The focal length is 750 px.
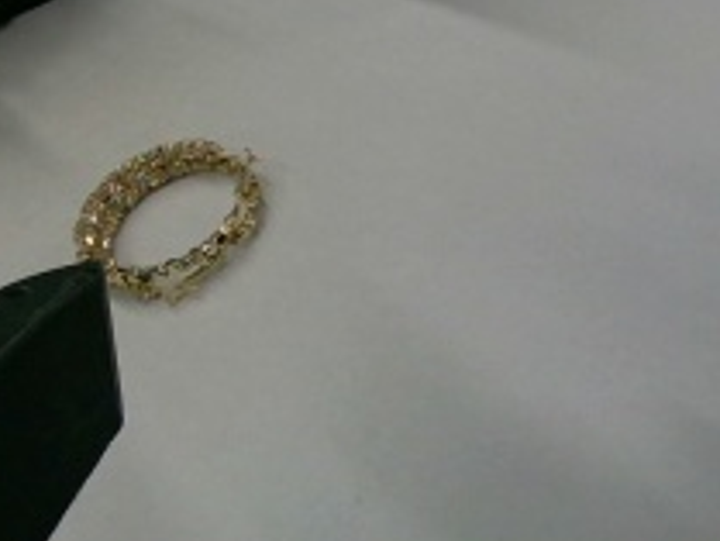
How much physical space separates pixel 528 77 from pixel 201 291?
0.316ft

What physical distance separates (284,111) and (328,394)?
0.090 meters

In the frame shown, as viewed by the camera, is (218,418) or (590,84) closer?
(218,418)

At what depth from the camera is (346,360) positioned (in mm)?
150

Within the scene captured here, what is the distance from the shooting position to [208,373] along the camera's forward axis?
0.157m

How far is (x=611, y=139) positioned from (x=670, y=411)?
68 millimetres

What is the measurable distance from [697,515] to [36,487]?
0.309 ft

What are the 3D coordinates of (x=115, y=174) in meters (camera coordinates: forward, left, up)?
(0.194, 0.062, 0.025)

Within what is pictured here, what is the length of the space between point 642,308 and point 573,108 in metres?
0.059

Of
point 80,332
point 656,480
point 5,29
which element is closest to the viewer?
point 80,332

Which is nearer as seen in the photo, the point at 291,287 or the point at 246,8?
the point at 291,287

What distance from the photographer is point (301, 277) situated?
0.166 m

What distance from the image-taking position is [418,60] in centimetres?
20.3

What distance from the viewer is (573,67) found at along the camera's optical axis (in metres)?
0.185

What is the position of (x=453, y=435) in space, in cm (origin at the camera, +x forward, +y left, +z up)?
(13.4, -1.7, -2.9)

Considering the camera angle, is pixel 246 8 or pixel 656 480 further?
pixel 246 8

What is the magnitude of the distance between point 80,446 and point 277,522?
58mm

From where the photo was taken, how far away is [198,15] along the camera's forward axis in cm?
24.8

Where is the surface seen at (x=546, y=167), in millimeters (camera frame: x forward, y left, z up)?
(167, -42, 23)

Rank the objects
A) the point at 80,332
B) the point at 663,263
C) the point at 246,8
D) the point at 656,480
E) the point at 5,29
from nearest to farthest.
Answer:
the point at 80,332 → the point at 656,480 → the point at 663,263 → the point at 246,8 → the point at 5,29

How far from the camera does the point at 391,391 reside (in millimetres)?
143

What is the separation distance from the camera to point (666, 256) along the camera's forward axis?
0.144 meters

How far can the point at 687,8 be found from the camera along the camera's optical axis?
188 millimetres
